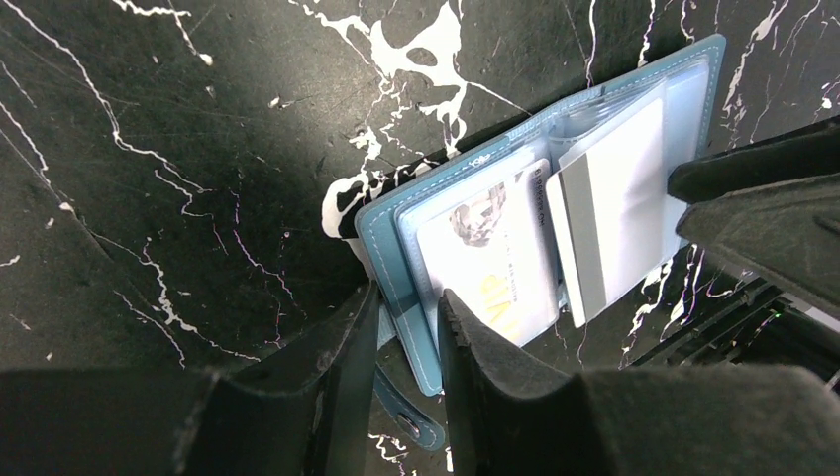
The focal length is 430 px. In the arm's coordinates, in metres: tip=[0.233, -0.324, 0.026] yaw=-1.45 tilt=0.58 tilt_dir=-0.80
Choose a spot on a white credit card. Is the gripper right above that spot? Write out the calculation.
White credit card: pixel (485, 242)
Where the gripper would land: (405, 293)
Gap right in the picture: about 0.030 m
Gap up in the picture: about 0.014 m
Picture right, in the arm's axes = (cos(yaw), sin(yaw)) = (cos(-1.45), sin(-1.45)) = (0.121, -0.993)
Picture up, in the arm's axes = (-sin(yaw), cos(yaw)) = (0.993, 0.121)
Move = gap right * picture right + gap up * picture up = 0.030 * (0.121, -0.993) + 0.014 * (0.993, 0.121) = (0.018, -0.028) m
Goal = tip + move = (0.233, -0.324) + (0.018, -0.028) = (0.251, -0.352) m
Length of the move = sqrt(0.018^2 + (-0.028)^2) = 0.033 m
Lined up (within 0.02 m)? 0.033 >= 0.02, so no
